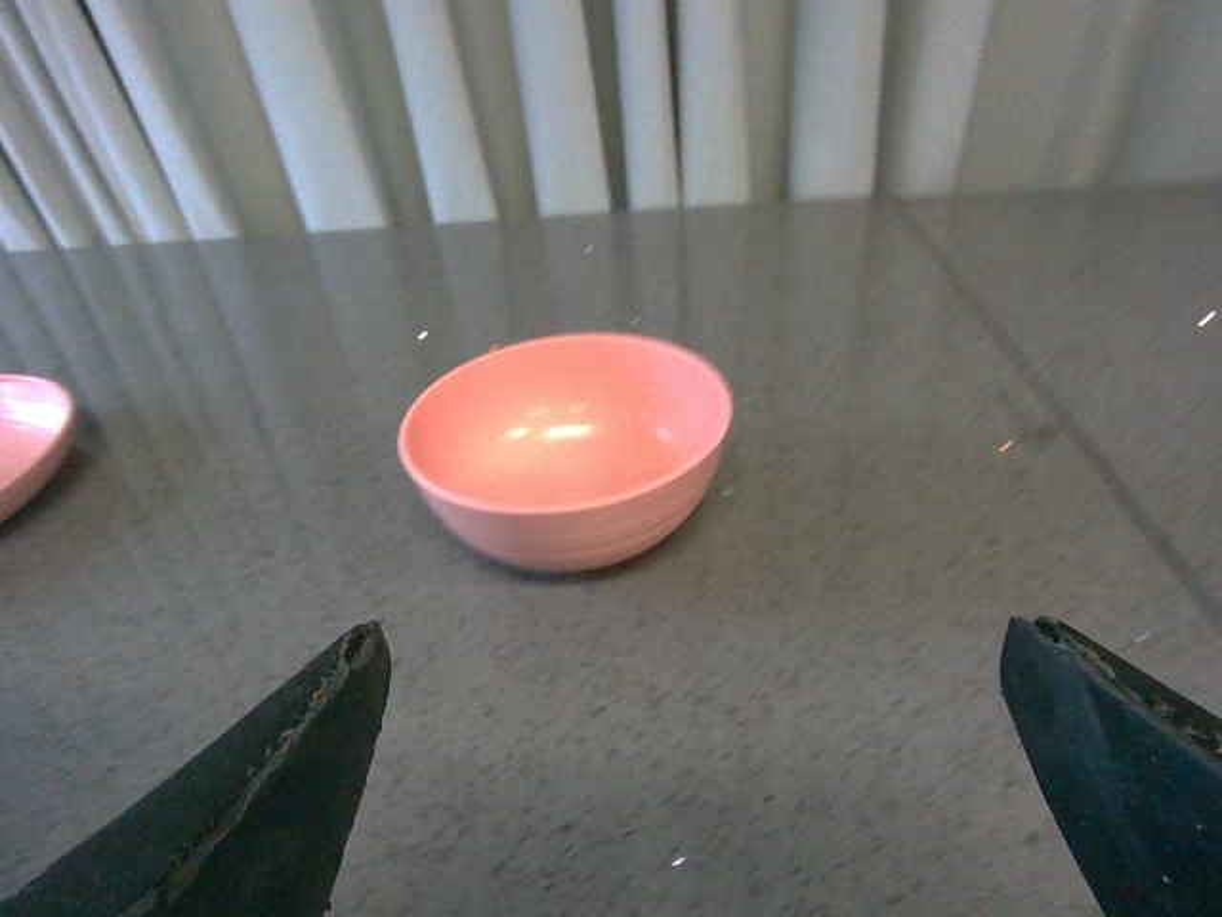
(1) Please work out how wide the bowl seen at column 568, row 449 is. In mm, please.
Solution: Around 125 mm, I'd say.
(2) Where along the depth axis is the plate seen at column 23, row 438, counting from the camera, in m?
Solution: Roughly 0.437 m.
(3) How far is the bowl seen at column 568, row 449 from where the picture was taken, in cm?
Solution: I'd say 38.0 cm.
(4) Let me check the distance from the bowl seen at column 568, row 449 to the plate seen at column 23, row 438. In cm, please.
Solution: It comes to 32.4 cm.
